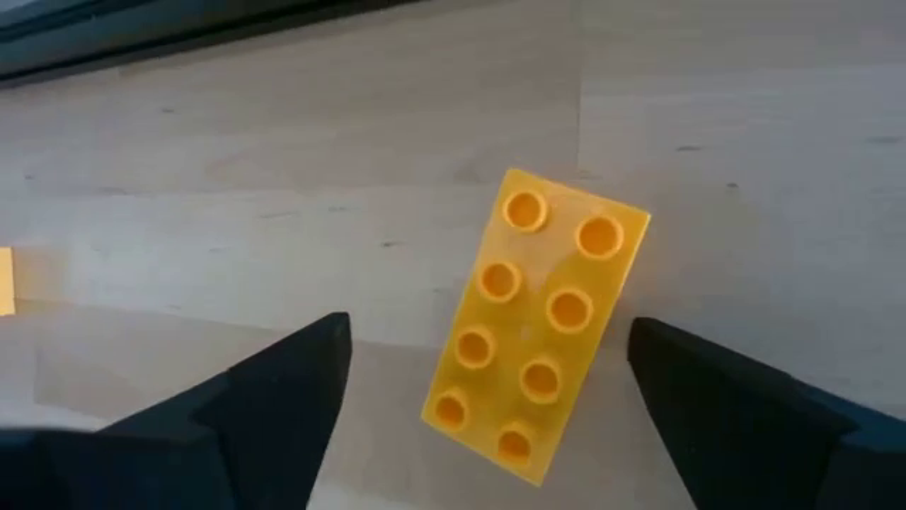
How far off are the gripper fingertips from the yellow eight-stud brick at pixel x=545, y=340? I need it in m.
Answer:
0.015
